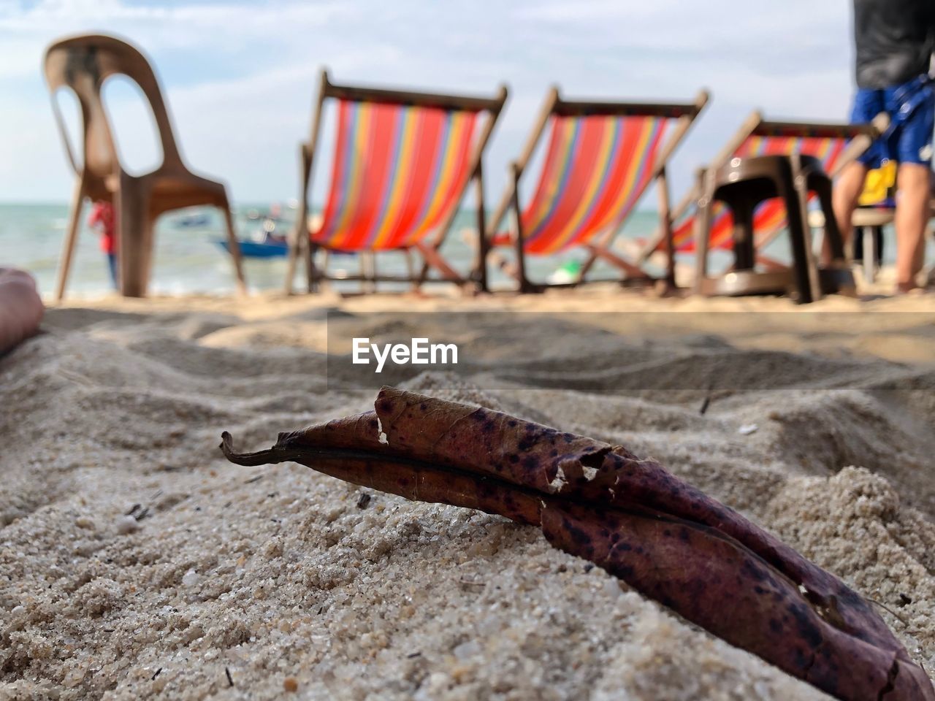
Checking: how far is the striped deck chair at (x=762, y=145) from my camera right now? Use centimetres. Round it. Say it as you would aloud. three hundred forty-eight centimetres
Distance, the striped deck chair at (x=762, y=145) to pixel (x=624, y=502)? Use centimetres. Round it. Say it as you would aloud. two hundred forty-four centimetres
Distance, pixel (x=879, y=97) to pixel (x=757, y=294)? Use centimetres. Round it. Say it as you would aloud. eighty-five centimetres
